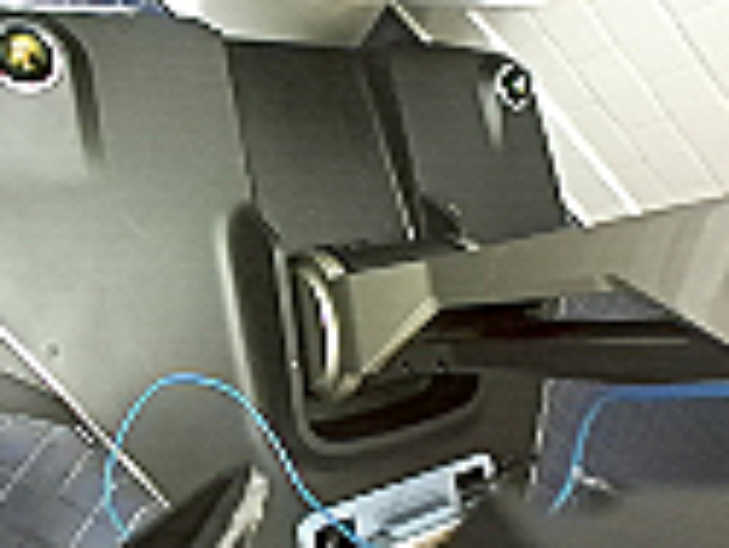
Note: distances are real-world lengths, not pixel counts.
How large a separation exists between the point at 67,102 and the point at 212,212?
144mm

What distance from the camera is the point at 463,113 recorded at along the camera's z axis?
24.33 inches

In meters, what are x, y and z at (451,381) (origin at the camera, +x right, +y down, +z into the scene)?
(0.090, 0.112, 0.551)

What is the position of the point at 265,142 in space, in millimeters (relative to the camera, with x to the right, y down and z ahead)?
(-102, -134, 530)

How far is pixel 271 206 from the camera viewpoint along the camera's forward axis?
1.678ft

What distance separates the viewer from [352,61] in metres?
0.617

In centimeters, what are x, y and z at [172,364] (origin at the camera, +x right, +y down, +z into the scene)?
(-15.4, 7.2, 40.3)

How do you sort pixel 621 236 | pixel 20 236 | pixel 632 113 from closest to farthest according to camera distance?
pixel 621 236 < pixel 20 236 < pixel 632 113

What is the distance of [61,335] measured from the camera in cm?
37.0

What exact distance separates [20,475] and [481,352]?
565mm

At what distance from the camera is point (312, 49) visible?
595mm

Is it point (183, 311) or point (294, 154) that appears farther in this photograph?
point (294, 154)

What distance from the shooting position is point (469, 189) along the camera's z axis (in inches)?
23.71

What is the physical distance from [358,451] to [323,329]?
0.144 meters

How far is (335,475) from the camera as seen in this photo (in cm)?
45.4

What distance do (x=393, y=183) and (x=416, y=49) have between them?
15.4 centimetres

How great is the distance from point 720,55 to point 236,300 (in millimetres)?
799

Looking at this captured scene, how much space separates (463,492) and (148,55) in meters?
0.503

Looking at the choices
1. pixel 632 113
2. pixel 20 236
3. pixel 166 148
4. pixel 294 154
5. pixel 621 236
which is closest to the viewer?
pixel 621 236

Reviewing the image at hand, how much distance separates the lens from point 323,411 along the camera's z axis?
0.490 meters

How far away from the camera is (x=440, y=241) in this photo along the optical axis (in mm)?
484

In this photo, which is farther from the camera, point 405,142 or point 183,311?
point 405,142

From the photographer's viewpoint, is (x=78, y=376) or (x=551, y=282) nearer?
(x=551, y=282)
